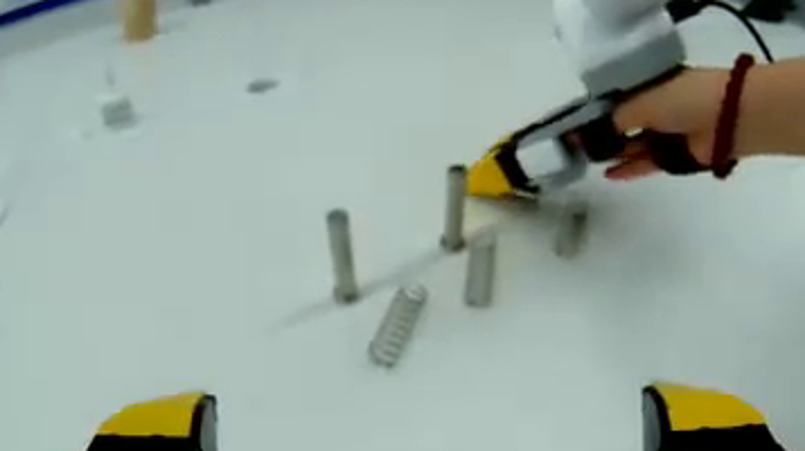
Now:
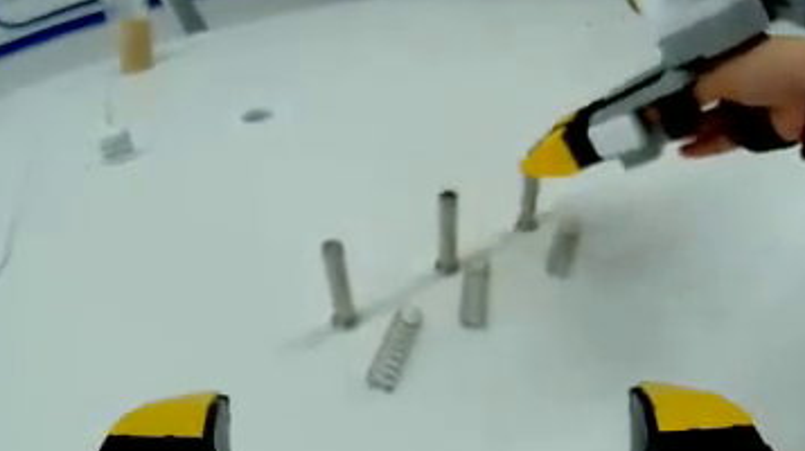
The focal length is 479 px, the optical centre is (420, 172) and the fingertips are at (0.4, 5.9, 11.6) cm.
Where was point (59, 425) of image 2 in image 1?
[49, 405]
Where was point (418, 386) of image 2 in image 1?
[420, 364]
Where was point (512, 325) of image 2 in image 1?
[518, 306]
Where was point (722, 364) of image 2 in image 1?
[728, 356]
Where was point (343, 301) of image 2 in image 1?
[346, 274]
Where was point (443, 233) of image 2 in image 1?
[450, 208]
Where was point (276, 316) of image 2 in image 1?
[273, 292]
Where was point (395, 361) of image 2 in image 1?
[397, 338]
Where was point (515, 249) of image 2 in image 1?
[522, 228]
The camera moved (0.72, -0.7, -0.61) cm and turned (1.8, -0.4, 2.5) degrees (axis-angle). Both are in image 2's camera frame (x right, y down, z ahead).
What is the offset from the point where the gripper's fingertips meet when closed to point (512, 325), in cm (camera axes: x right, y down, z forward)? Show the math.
Match in image 1: (518, 306)
Lens distortion: too large to triangulate
Depth ≈ 26.7 cm
Right of the camera ≈ 5.4 cm
Down from the camera ≈ 9.0 cm
Offset = (right, down, depth) - fingertips = (5.4, 9.0, 26.7) - (0.4, 5.9, 11.6) = (5.0, 3.1, 15.1) cm
Between the fingers? no
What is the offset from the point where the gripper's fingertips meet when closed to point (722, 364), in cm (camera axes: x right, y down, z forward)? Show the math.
Match in image 1: (728, 356)
Lens distortion: too large to triangulate
Depth ≈ 22.3 cm
Right of the camera ≈ 17.6 cm
Down from the camera ≈ 11.2 cm
Offset = (right, down, depth) - fingertips = (17.6, 11.2, 22.3) - (0.4, 5.9, 11.6) = (17.2, 5.3, 10.7) cm
Between the fingers? no
